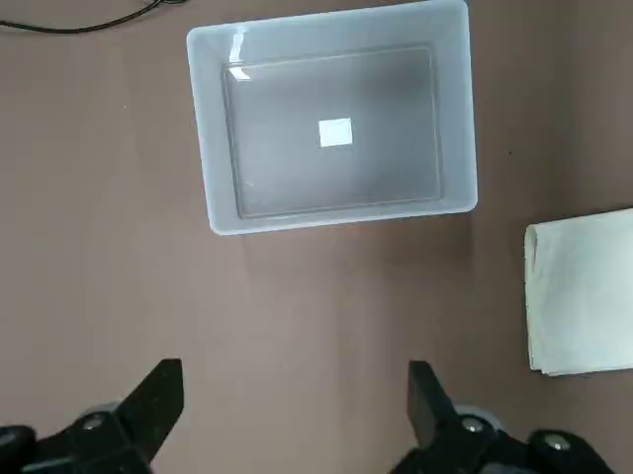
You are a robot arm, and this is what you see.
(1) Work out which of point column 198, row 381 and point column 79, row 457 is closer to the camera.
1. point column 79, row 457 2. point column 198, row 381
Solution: 1
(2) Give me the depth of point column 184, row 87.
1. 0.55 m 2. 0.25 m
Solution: 1
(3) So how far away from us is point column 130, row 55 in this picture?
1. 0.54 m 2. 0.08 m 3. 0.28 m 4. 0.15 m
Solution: 1
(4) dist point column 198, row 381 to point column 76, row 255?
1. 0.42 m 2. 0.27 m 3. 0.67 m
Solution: 2
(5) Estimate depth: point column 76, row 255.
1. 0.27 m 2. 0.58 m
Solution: 2
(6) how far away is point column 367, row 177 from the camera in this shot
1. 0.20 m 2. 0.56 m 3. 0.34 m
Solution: 2
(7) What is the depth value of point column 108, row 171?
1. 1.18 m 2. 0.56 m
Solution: 2
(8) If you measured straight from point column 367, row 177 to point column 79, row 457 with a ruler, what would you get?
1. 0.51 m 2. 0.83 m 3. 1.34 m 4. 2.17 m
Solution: 1
